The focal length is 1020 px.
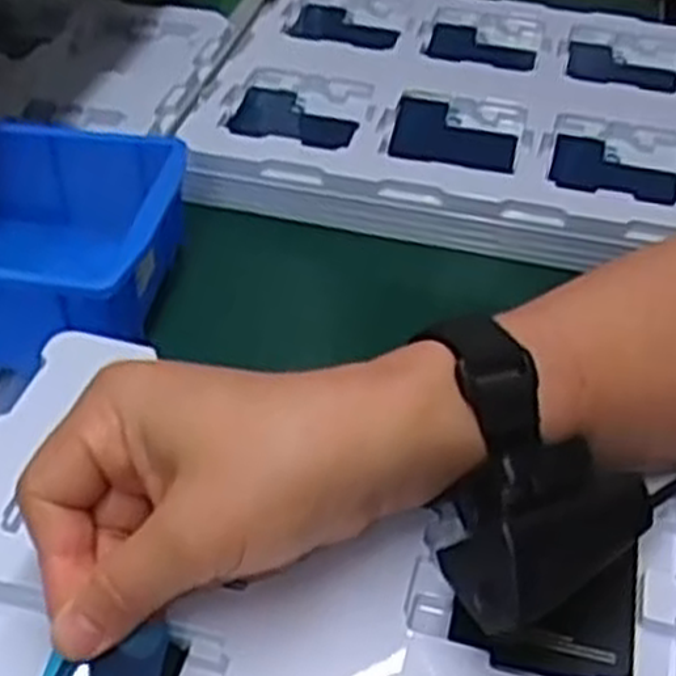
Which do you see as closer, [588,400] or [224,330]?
[588,400]

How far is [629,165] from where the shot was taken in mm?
622

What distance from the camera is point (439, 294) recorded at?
0.623 meters

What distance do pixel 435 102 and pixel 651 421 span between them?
37.1cm

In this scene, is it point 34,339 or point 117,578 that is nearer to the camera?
point 117,578

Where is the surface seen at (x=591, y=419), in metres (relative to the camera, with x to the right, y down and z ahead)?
(0.082, 0.027, 0.324)

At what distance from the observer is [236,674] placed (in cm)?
30.4

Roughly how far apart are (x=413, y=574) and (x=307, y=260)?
1.048ft

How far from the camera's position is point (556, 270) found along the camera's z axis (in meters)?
0.593

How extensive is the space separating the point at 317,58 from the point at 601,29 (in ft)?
0.696

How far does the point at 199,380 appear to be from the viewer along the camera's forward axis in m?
0.302

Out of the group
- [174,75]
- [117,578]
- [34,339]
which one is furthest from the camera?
[174,75]

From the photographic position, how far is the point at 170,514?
11.12 inches

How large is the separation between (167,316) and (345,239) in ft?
0.447

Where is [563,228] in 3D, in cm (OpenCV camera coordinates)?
(12.7, -6.1, 57.1)

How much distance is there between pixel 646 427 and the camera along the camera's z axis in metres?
0.336

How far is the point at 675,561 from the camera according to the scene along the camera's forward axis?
35.2cm

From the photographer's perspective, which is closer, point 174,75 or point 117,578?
point 117,578

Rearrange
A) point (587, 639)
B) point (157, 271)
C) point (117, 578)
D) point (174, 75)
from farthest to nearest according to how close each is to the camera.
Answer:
point (174, 75) > point (157, 271) > point (587, 639) > point (117, 578)

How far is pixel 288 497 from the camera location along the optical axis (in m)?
0.282

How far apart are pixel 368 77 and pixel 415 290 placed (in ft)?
0.509

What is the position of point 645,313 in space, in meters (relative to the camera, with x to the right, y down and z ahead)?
(0.103, -0.008, 0.338)

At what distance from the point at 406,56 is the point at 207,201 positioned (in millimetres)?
191
